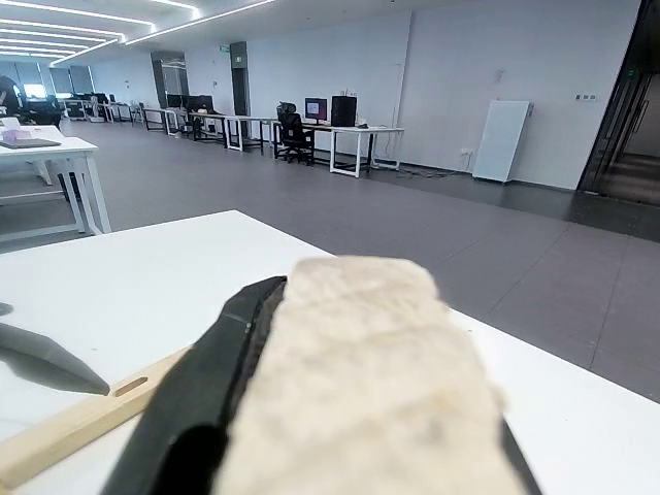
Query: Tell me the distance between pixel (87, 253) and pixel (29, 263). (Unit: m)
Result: 0.078 meters
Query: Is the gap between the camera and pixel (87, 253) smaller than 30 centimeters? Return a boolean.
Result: false
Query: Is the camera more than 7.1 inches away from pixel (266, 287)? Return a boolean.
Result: false
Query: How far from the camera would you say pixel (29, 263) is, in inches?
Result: 19.6 inches
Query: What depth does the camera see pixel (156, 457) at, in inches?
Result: 1.8 inches
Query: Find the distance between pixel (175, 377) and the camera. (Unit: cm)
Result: 6.3 centimeters
